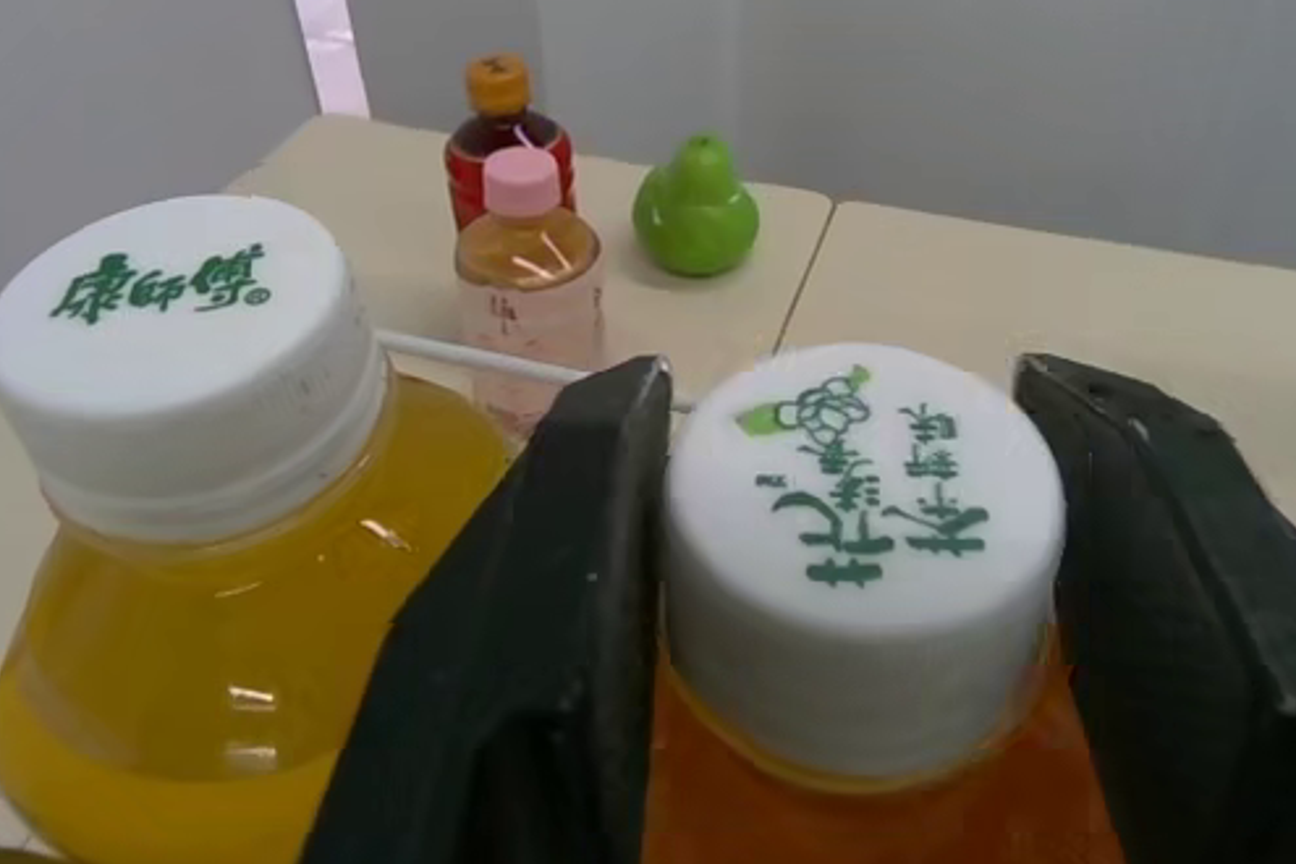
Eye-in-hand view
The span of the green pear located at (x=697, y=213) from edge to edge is 6.9 cm.
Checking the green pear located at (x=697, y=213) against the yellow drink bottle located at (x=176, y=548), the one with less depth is the yellow drink bottle.
